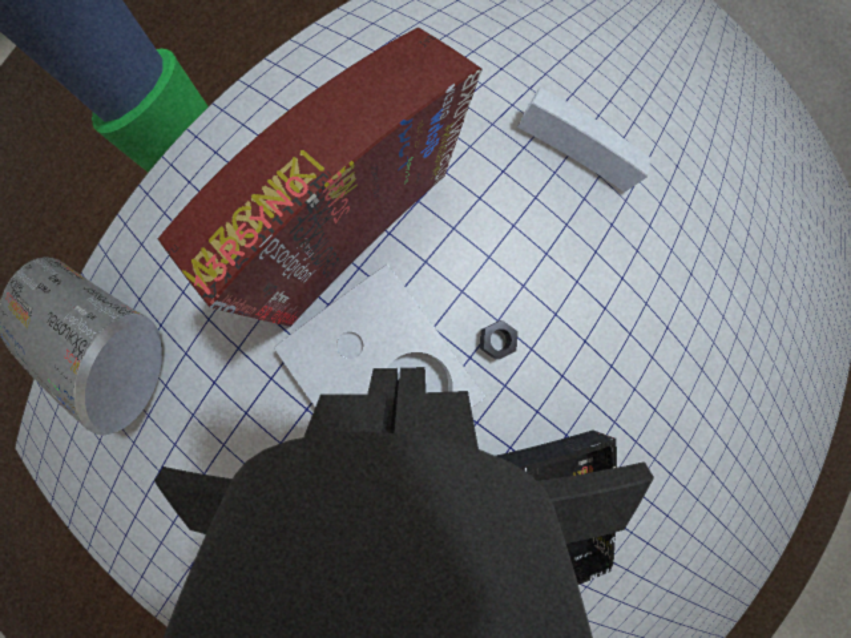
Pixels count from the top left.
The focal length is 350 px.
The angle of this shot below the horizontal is 82°.
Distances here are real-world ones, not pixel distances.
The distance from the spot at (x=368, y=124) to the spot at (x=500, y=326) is 128 millimeters.
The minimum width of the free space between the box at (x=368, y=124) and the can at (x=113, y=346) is 60 millimeters.
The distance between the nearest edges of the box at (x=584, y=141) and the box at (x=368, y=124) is 69 millimeters.
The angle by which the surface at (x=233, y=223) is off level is 0°.
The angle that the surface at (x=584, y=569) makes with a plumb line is 0°.
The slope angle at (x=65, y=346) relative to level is 16°.
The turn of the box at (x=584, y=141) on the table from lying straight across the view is 25°.
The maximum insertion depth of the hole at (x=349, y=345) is 3 millimeters.
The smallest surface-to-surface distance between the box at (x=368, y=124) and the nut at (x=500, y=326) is 80 millimeters.
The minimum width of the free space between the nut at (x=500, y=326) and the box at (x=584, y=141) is 132 millimeters.
